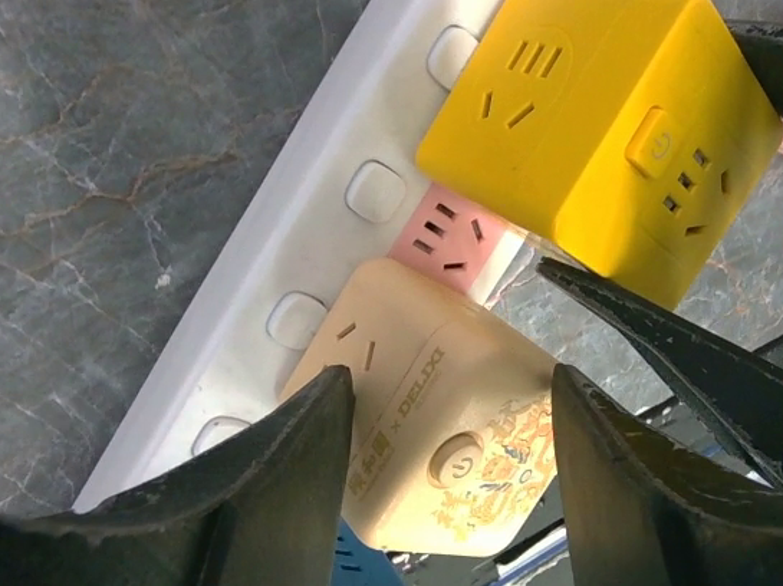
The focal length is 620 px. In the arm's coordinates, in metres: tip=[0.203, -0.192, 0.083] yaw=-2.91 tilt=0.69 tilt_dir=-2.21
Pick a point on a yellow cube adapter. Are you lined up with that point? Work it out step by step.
Yellow cube adapter: pixel (607, 131)
Spot straight below the gripper: (450, 375)
Gap right in the image ≈ 0.029 m
Gap up in the image ≈ 0.057 m
Image right, in the arm's axes = (cos(yaw), sin(yaw)) = (cos(-2.91), sin(-2.91)) = (-0.973, -0.230)
Image up, in the arm's axes = (-sin(yaw), cos(yaw)) = (0.230, -0.973)
Move = gap right · image right + gap up · image up = 0.029 · (-0.973, -0.230) + 0.057 · (0.230, -0.973) = (-0.015, -0.062) m
Goal = tip + move = (0.203, -0.192) + (-0.015, -0.062) = (0.188, -0.254) m
Distance to move = √((-0.015)² + (-0.062)²) = 0.064 m
Lined up (within 0.02 m)? 0.064 ≥ 0.02, so no
